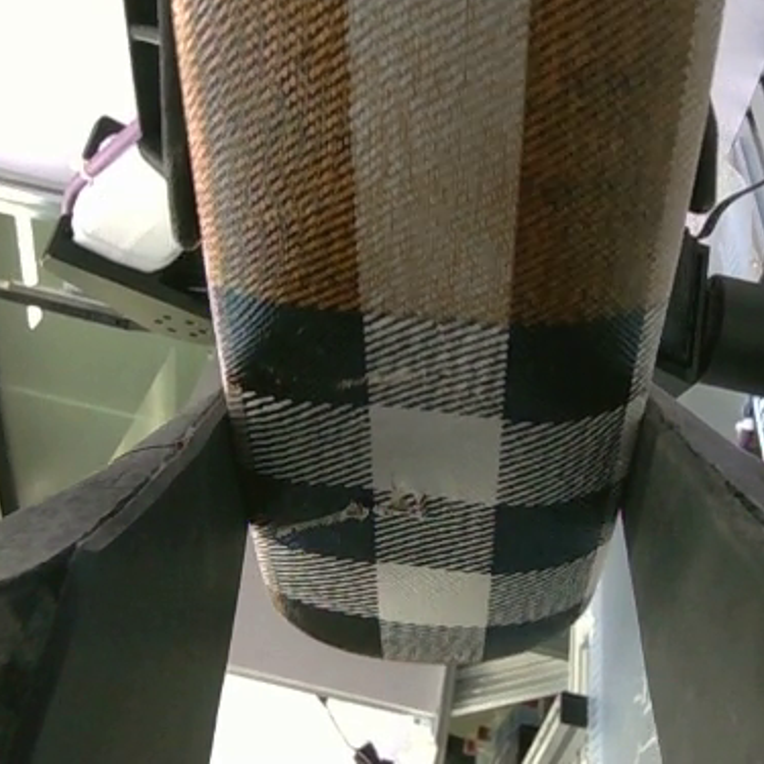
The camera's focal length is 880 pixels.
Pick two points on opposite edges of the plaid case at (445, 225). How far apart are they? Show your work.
Real size ≈ 5.6 cm
Endpoints: (202, 225), (679, 225)
Apparent size = 679 − 202 = 477 px
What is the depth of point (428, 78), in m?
0.090
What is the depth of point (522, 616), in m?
0.132
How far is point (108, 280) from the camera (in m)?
0.476
